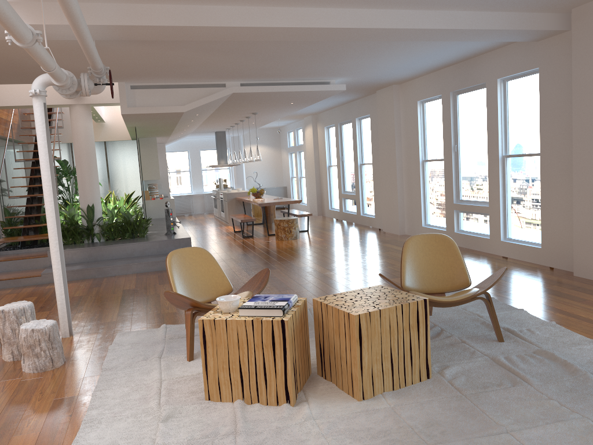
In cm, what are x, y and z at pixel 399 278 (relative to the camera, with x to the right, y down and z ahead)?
(120, 66, 598)

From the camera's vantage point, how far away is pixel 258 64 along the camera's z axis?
656cm

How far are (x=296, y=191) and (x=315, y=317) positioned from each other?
13.3 metres

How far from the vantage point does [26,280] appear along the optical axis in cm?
699

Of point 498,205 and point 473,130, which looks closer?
point 498,205

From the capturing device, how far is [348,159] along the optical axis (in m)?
12.0

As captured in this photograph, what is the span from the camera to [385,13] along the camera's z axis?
16.0 feet

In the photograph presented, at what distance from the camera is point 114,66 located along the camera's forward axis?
618cm

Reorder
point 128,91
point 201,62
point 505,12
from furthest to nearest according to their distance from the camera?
point 128,91 > point 201,62 > point 505,12

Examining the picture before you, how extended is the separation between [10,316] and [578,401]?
398 cm

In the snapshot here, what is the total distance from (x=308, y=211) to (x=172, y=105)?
8021 millimetres

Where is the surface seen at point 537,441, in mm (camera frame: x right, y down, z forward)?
(1141, 1039, 2435)

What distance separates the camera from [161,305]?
5495 millimetres

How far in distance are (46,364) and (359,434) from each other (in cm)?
246

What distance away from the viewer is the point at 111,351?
411 centimetres

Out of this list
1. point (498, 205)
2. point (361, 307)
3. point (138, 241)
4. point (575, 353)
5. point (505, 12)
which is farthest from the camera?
point (138, 241)

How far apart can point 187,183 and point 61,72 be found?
13.4 meters

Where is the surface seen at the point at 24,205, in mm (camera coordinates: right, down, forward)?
(-4689, -284, 8837)

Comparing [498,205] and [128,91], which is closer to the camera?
[498,205]

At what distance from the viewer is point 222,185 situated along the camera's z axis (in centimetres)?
1463

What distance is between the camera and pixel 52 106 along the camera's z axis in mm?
8154

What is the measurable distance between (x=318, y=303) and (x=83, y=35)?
2.45 metres
